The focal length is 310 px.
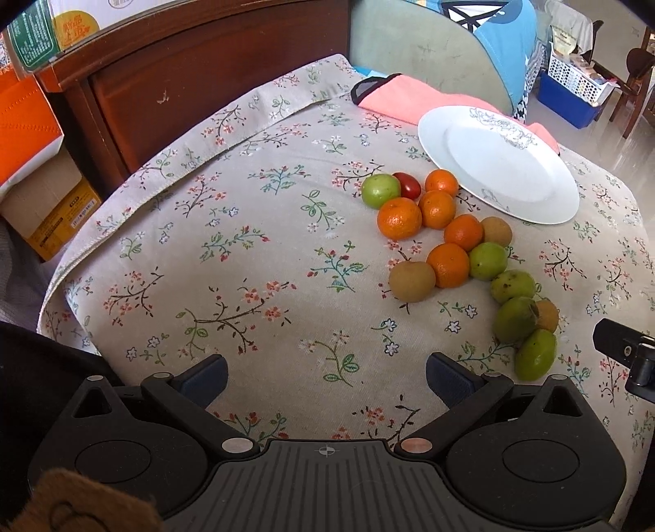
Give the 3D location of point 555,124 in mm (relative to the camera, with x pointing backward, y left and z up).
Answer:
(-1114, -1194, 834)

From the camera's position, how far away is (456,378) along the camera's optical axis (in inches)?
4.25

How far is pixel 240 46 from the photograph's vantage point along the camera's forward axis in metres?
0.272

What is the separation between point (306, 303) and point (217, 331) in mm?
63

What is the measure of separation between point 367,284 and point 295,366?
7.5 centimetres

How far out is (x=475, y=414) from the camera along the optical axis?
0.071 m

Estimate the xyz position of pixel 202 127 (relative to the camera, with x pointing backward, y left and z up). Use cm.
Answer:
(-27.9, 13.5, 16.7)

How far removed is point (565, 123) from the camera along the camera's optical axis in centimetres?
115.0

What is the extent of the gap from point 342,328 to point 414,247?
8.8 centimetres

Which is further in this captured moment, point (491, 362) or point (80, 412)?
point (491, 362)

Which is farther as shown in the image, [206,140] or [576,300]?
[206,140]

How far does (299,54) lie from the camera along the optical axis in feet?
1.182

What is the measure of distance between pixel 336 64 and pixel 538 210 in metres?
0.378

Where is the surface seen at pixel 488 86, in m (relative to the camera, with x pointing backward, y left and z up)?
(-0.376, -0.264, 0.324)

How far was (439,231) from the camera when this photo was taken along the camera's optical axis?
23.7cm

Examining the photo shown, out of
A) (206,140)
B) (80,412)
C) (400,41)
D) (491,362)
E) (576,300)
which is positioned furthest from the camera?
(400,41)

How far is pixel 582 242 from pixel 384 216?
22.6 centimetres

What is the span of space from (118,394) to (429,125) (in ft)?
1.179

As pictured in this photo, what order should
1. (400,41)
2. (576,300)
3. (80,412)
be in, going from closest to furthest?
1. (80,412)
2. (576,300)
3. (400,41)

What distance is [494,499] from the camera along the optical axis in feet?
0.130

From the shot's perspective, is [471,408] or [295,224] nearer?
[471,408]

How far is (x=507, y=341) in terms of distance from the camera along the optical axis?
0.575ft

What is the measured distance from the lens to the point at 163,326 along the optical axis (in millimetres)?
190
